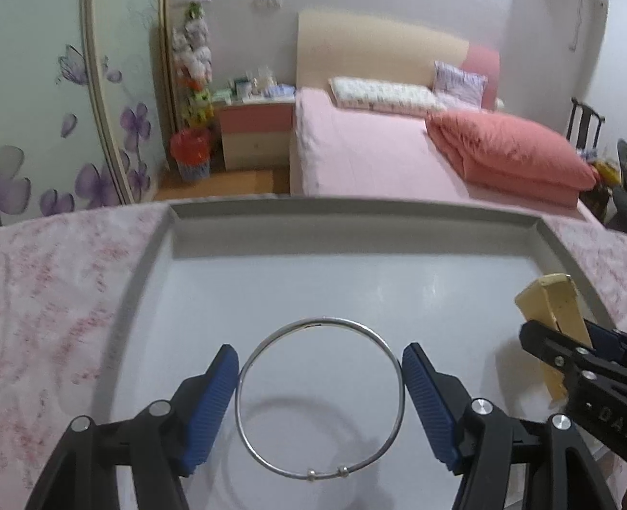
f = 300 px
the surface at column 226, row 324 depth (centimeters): 16.6
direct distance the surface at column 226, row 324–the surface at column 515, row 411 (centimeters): 18.2
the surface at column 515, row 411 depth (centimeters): 12.4
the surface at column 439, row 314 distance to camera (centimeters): 17.7
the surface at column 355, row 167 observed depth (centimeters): 98.7
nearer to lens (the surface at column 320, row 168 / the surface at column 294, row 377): surface at column 294, row 377
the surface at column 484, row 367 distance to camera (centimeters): 14.8
